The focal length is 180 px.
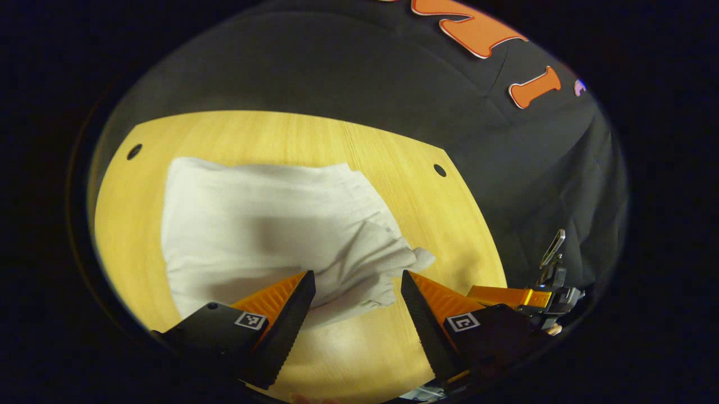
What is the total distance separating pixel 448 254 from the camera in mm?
336

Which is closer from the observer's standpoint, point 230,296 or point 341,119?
point 230,296

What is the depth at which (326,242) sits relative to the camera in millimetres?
238

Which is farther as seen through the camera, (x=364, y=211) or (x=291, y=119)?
(x=291, y=119)

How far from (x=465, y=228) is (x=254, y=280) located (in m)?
0.47

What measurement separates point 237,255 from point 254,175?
0.14m

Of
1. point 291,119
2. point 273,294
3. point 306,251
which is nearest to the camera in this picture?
point 273,294

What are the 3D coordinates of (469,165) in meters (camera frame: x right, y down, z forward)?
(0.469, -0.198, 0.637)

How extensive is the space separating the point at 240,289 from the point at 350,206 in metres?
0.21

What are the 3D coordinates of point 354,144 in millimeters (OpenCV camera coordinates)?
(-10, -169, 407)

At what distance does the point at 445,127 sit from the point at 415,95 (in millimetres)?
181

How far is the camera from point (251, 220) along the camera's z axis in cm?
20.8

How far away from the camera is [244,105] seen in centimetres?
27.8

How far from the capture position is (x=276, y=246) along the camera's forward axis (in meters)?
0.21

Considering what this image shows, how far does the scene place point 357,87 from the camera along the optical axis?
302mm

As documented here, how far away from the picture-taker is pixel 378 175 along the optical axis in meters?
0.38

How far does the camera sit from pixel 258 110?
0.32 metres

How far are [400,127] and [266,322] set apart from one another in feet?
1.77

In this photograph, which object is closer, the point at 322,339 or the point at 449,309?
the point at 449,309

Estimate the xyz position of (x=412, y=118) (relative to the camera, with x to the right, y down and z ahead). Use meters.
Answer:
(0.147, -0.273, 0.421)

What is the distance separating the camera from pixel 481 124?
1.459 ft

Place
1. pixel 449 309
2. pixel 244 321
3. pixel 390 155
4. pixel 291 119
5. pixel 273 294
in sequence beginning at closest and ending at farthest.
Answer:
pixel 244 321 → pixel 449 309 → pixel 273 294 → pixel 291 119 → pixel 390 155

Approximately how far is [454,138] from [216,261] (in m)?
0.71
